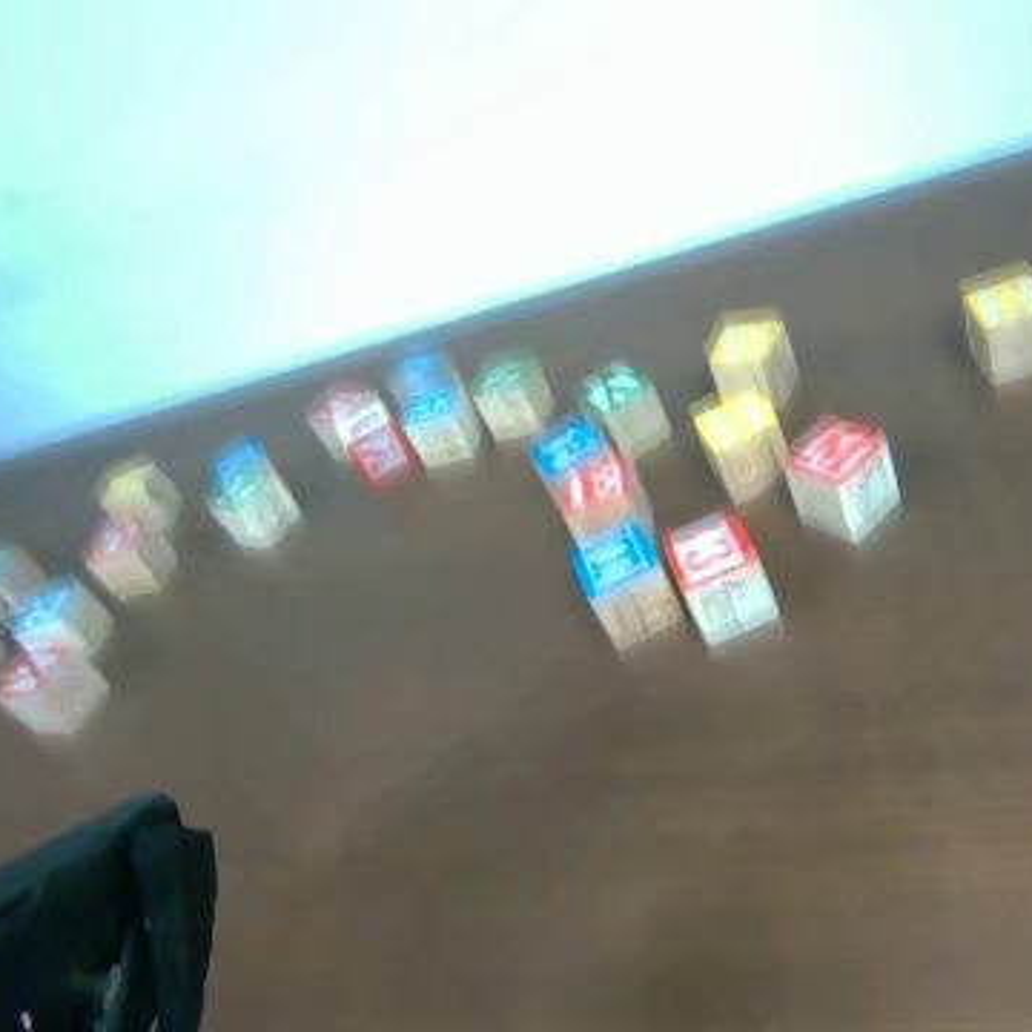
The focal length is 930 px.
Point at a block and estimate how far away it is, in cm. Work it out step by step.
Location: (838, 471)
Opposite edges: (825, 416), (856, 539)
Size in the image = sqrt((856 - 825)^2 + (539 - 416)^2) = 127 px
Actual size: about 5.1 cm
Depth = focal length * actual size / size in the image = 930 * 5.1 / 127 = 37.3 cm
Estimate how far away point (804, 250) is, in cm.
55.8
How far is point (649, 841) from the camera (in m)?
0.299
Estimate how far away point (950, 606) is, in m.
0.326
